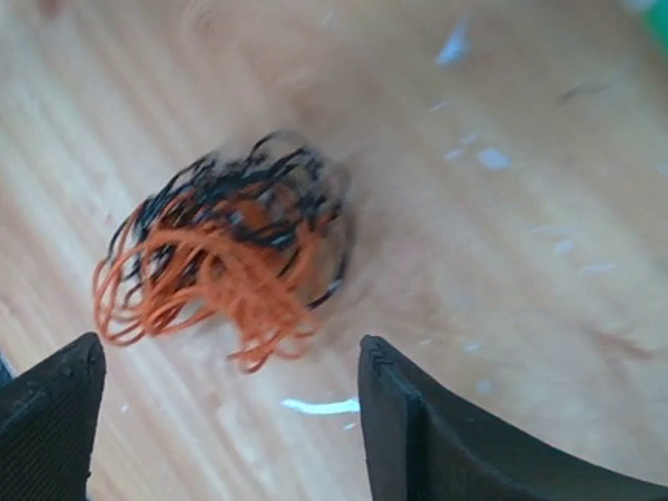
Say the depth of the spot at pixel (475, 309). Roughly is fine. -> Roughly 24 centimeters
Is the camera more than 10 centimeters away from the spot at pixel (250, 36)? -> Yep
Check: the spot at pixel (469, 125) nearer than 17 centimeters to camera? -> Nope
